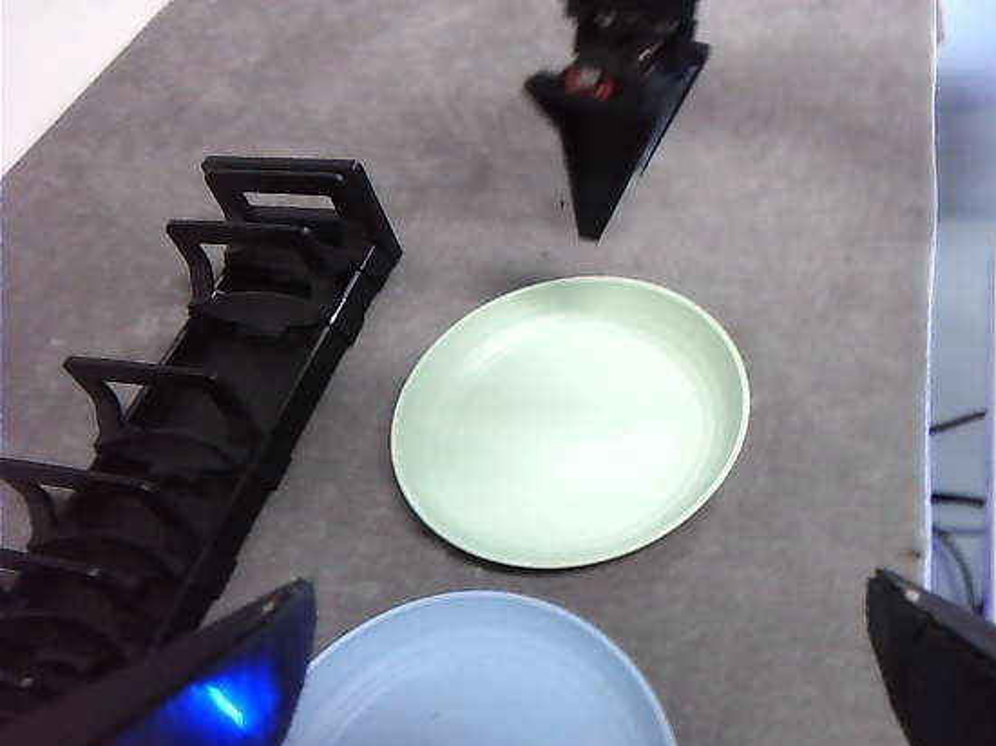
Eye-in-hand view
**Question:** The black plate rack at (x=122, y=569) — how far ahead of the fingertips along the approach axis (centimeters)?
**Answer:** 26.3 centimeters

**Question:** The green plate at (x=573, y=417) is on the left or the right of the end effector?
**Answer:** Left

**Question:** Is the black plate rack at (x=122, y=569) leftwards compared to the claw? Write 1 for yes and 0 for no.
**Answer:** 1

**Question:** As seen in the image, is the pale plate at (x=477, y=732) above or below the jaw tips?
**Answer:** Below

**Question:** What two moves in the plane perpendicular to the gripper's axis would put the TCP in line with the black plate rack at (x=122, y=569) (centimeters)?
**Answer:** Left 24.4 centimeters, then down 14.4 centimeters

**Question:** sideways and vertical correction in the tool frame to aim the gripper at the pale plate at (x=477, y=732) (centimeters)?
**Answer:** Left 5.3 centimeters, then down 18.8 centimeters

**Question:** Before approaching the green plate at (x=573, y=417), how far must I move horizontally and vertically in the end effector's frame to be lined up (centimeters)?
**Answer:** Left 1.2 centimeters, then down 8.5 centimeters

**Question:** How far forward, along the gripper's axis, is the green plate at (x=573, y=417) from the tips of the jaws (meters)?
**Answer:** 0.335 meters

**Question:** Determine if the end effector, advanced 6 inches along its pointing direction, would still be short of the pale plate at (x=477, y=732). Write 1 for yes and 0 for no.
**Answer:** 1

